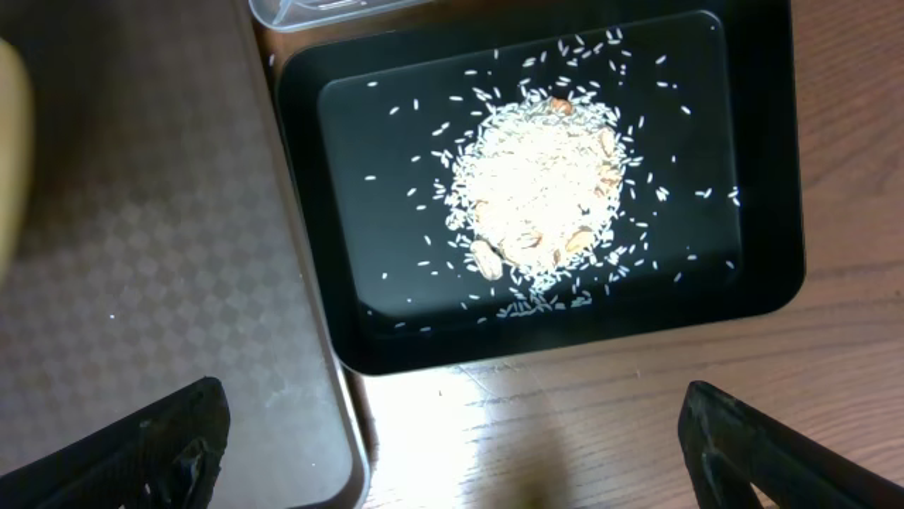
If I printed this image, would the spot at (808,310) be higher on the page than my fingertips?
Yes.
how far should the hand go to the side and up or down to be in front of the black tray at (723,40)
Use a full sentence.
The end effector points straight at the black tray after shifting 16.2 cm right and 7.4 cm up.
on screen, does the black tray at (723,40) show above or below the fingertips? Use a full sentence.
In the frame, the black tray at (723,40) is above the fingertips.
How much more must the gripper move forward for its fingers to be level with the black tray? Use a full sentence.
The gripper's remaining advance to be level with the black tray is 22.6 cm.
